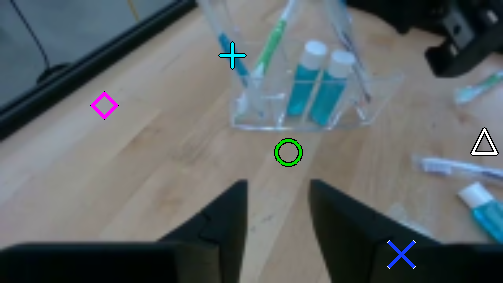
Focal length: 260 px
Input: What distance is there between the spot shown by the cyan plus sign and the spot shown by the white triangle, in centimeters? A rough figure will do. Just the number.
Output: 35
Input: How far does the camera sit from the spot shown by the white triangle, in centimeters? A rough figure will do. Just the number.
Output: 33
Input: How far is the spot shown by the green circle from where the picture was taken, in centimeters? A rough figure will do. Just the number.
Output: 29
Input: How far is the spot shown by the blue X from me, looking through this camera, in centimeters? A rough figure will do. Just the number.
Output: 5
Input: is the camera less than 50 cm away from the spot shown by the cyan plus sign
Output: Yes.
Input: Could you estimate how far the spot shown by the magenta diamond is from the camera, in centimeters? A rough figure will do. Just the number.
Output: 31
